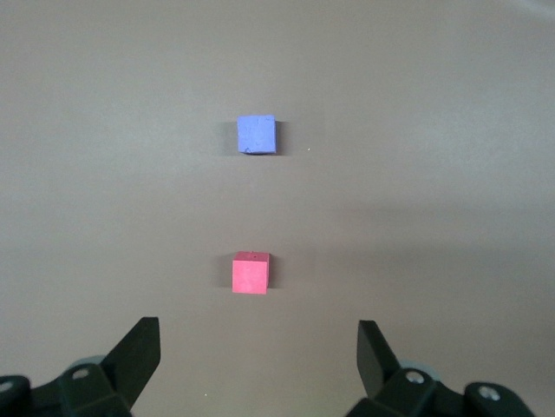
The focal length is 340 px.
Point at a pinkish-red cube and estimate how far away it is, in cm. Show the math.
Location: (251, 265)
Endpoints: (251, 252), (251, 293)
Apparent span = 293 - 252 = 41 px
Physical span ~ 7.3 cm
Depth = focal length * physical span / apparent span = 340 * 7.3 / 41 = 60.5 cm
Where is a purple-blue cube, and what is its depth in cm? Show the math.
Location: (257, 129)
Endpoints: (256, 116), (257, 153)
Apparent span = sqrt((257 - 256)**2 + (153 - 116)**2) = 37 px
Physical span ~ 6.1 cm
Depth = focal length * physical span / apparent span = 340 * 6.1 / 37 = 56.1 cm
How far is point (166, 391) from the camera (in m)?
0.68
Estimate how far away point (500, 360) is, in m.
0.65
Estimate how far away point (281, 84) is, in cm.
59.8
